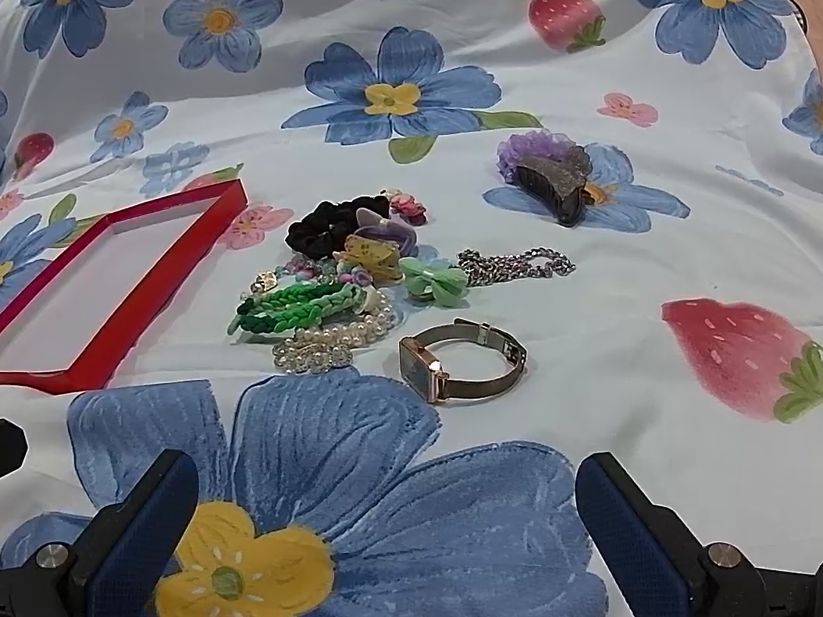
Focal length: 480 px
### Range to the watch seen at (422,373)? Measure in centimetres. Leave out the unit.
23.4

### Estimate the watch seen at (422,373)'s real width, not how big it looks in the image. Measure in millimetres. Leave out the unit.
67

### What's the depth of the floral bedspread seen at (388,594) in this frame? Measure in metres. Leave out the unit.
0.162

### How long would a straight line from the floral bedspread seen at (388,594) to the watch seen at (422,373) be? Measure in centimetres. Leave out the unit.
10.8

